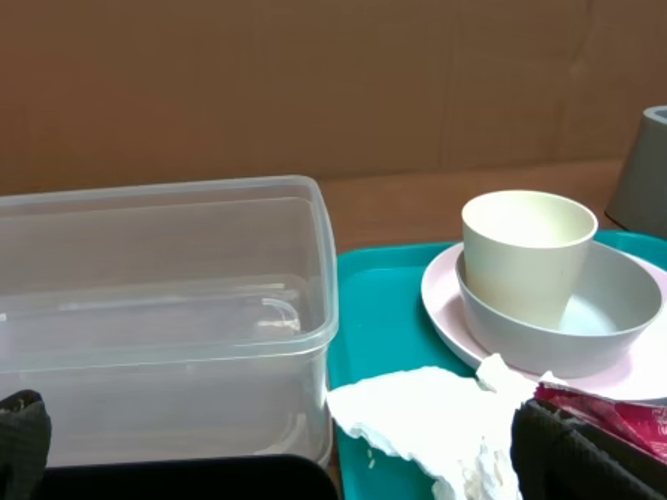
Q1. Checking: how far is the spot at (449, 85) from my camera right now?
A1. 567 mm.

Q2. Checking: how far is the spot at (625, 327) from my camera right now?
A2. 334 mm.

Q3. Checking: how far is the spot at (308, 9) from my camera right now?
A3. 509 mm.

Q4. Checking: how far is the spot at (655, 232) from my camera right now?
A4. 453 mm.

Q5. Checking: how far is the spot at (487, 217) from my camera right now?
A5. 331 mm.

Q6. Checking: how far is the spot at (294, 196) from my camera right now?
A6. 344 mm.

